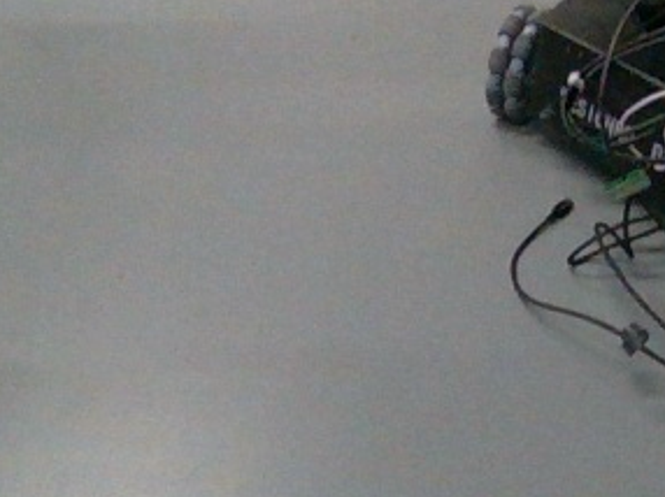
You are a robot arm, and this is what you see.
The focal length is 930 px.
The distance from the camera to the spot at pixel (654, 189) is 0.967 m.
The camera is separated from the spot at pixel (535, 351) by 0.874 m.
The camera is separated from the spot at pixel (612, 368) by 0.856 m.
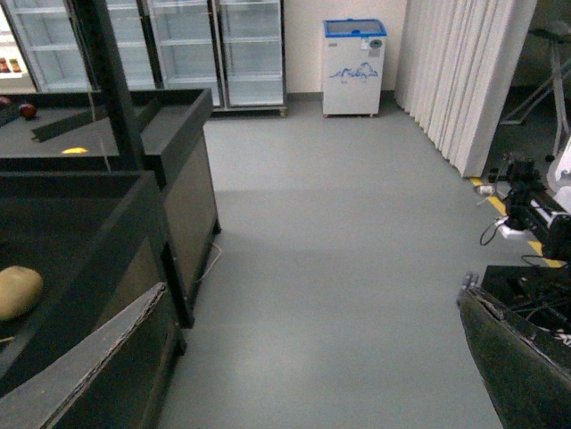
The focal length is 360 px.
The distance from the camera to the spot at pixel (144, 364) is 0.085 m.
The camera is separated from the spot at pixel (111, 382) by 0.072 m.
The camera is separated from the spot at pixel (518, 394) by 0.078 m.
